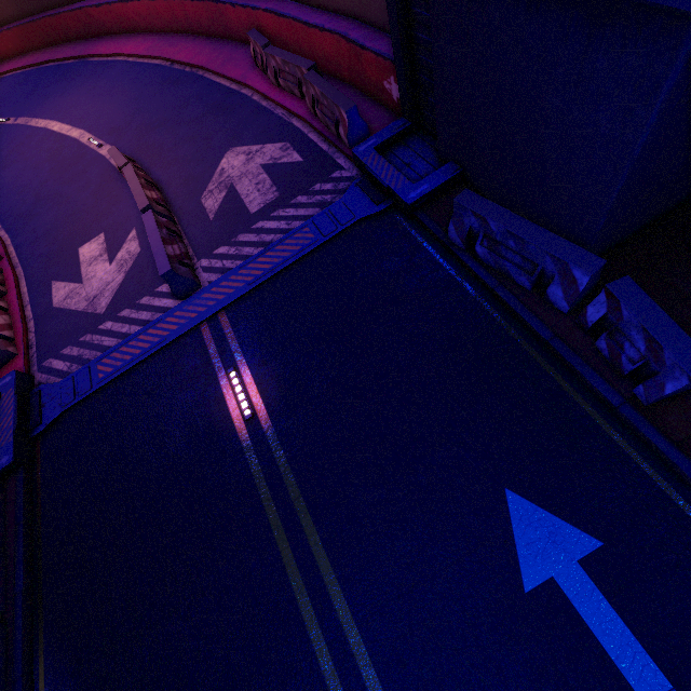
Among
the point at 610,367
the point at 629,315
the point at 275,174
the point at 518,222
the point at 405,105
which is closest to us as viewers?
the point at 629,315

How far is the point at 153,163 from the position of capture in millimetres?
11602

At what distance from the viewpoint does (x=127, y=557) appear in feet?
19.7

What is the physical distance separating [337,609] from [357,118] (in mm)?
9722

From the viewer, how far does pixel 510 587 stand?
438 cm

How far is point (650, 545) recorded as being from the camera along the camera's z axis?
4.17m

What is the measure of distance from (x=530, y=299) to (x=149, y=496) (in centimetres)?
758

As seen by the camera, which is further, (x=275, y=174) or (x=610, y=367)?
(x=275, y=174)

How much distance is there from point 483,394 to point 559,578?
2.46 m

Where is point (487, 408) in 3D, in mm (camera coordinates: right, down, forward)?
(2198, 978, 5348)

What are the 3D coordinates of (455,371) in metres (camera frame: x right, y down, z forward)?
(1.82, 0.44, 5.73)

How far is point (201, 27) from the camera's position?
14398 mm

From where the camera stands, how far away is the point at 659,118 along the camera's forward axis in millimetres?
3539

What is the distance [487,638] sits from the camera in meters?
4.23

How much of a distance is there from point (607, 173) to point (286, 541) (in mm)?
6735

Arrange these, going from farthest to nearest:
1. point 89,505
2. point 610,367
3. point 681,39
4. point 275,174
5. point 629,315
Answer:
point 275,174, point 89,505, point 610,367, point 629,315, point 681,39

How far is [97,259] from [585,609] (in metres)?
13.1

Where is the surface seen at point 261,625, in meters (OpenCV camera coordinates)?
(-1.21, 4.04, 4.98)

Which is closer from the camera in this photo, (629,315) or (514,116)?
(629,315)

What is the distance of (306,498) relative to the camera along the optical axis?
18.2 ft

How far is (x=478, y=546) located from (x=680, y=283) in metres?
4.85

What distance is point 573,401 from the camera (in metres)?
5.05

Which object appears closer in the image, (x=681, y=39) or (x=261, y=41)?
(x=681, y=39)
